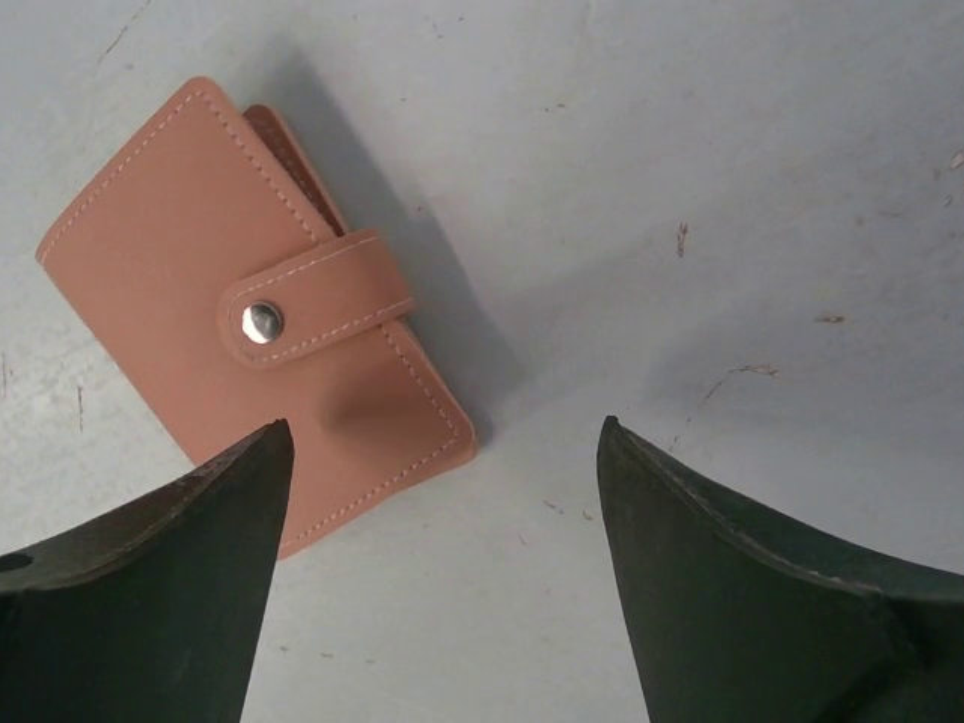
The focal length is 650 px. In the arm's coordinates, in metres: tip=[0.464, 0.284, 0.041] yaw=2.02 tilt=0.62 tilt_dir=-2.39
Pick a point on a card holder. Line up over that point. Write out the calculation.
Card holder: at (243, 302)
Where the gripper would land: (448, 425)
Gap right in the picture ≈ -0.048 m
Gap up in the picture ≈ 0.029 m
Picture right, in the arm's axes = (cos(yaw), sin(yaw)) = (cos(2.02), sin(2.02)) = (-0.434, 0.901)
Picture up, in the arm's axes = (-sin(yaw), cos(yaw)) = (-0.901, -0.434)
Move = gap right × picture right + gap up × picture up = -0.048 × (-0.434, 0.901) + 0.029 × (-0.901, -0.434) = (-0.005, -0.056) m
New position = tip + move = (0.464, 0.284) + (-0.005, -0.056) = (0.459, 0.228) m
Distance to move = √((-0.005)² + (-0.056)²) = 0.056 m
Already lined up (within 0.02 m)? 0.056 ≥ 0.02, so no
